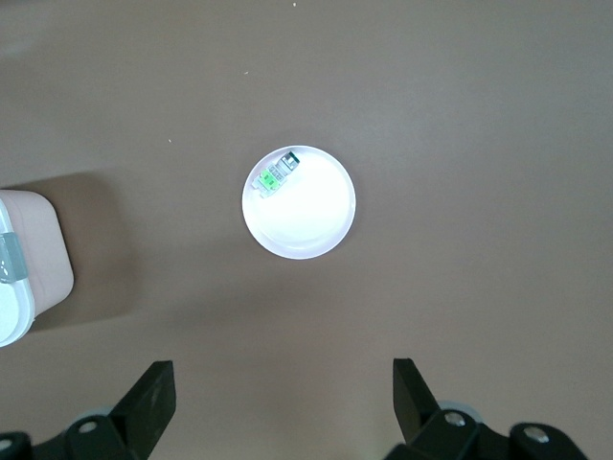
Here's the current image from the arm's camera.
[request] Depth estimate for the pink plate at x=316, y=225, please.
[reply] 61.9 centimetres
[request] Depth estimate for the spot at x=75, y=387, please.
[reply] 67.8 centimetres
[request] Depth estimate for the spot at x=271, y=430, please.
[reply] 67.7 centimetres
[request] Depth estimate for the spot at x=398, y=399, please.
[reply] 13.7 centimetres
[request] Depth estimate for the spot at x=498, y=246, please.
[reply] 61.9 centimetres
[request] Depth estimate for the spot at x=179, y=360, please.
[reply] 66.4 centimetres
[request] Check which of the spot at x=143, y=45 and the spot at x=464, y=444 is farther from the camera.
[reply] The spot at x=143, y=45
